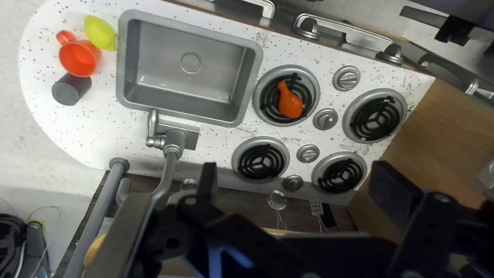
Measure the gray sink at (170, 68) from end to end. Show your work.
Physical span ≈ 24.7 cm
Edges: (117, 54), (252, 90)
Span in the image = √((252 - 117)² + (90 - 54)²) = 140 px
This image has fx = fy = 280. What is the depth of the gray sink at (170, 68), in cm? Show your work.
Distance = focal length × physical span / span in the image = 280 × 24.7 / 140 = 49.4 cm
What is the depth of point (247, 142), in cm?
61.1
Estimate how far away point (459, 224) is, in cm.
10.9
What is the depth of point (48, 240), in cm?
153.7
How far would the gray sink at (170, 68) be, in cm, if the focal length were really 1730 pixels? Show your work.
Distance = focal length × physical span / span in the image = 1730 × 24.7 / 140 = 305.2 cm
